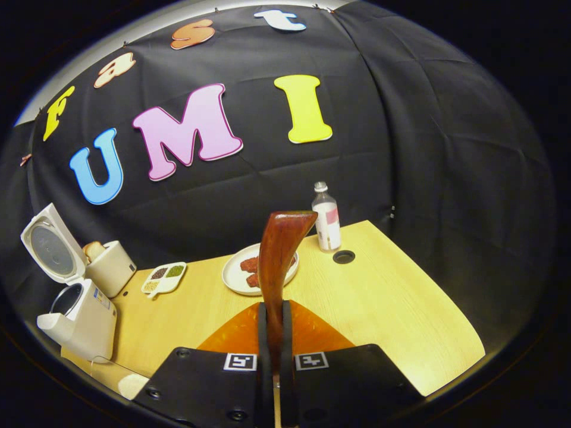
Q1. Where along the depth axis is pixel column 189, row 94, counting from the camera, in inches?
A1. 18.8 in from the camera.

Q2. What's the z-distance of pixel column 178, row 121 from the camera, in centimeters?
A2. 50.9 cm, roughly.

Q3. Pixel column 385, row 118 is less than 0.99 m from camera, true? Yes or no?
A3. yes

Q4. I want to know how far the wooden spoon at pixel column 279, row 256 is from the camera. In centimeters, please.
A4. 10.4 cm.

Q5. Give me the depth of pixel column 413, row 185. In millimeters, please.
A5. About 624 mm from the camera.

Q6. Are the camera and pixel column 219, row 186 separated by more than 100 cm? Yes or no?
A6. no

